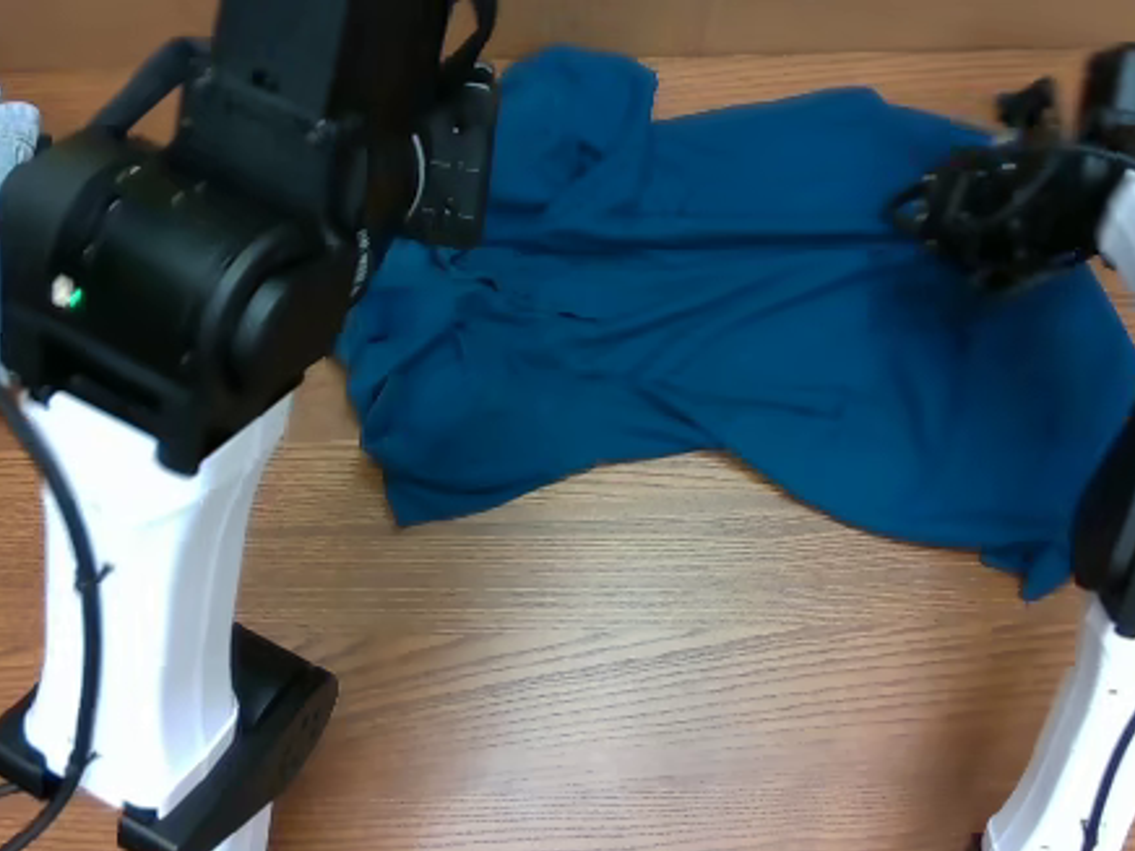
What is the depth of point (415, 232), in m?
0.48
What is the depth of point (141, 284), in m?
0.30
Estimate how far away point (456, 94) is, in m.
0.45
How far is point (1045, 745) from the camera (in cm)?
65.9
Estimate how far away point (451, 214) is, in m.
0.47
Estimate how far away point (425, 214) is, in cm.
47.5
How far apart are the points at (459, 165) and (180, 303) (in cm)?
19.0
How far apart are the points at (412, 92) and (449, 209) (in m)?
0.12
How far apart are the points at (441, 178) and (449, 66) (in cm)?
4.6
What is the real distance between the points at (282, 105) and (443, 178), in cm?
13.8
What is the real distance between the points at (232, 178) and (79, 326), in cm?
6.7
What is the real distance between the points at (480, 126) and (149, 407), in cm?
19.5
